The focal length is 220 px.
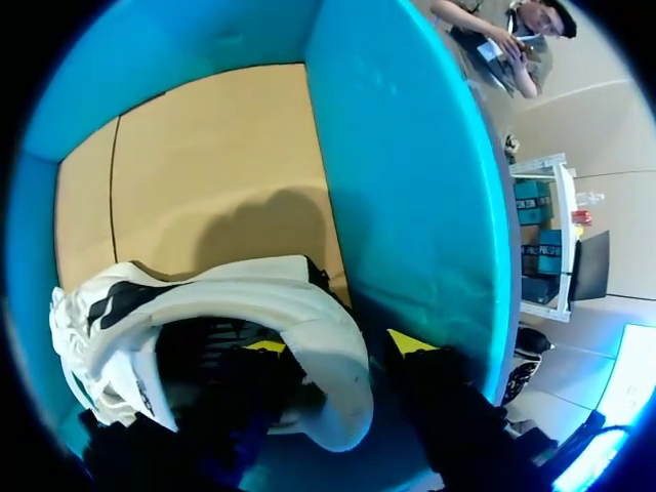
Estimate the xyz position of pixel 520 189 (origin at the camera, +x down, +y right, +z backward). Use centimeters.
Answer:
(-33.8, 95.3, -83.1)

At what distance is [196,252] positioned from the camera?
0.139m

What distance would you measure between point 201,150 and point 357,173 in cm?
13.1

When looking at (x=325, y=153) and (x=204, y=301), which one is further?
(x=325, y=153)

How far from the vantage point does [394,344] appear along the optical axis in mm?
91

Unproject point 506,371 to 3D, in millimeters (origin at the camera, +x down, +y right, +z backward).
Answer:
(249, 342, -299)

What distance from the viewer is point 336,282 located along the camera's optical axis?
0.174 meters

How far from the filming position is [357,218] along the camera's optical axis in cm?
13.3

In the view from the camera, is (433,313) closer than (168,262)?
Yes

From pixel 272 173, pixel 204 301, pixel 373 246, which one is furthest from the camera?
pixel 272 173

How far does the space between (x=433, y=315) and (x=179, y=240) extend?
0.580 ft

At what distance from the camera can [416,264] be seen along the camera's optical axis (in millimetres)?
86

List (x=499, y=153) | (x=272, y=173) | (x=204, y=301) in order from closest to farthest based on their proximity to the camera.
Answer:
(x=204, y=301) → (x=272, y=173) → (x=499, y=153)

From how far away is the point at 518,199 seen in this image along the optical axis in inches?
33.57

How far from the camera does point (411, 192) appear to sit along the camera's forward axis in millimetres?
78

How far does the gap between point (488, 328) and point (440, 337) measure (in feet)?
0.083

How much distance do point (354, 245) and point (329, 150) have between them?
2.90 inches

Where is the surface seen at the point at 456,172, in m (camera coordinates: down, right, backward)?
(-0.024, 0.034, -0.055)

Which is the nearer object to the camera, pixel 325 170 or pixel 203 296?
pixel 203 296

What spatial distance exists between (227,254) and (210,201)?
0.044m

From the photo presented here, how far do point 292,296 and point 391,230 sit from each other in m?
0.054

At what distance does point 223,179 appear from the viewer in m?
0.143

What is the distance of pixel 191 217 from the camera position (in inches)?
5.38
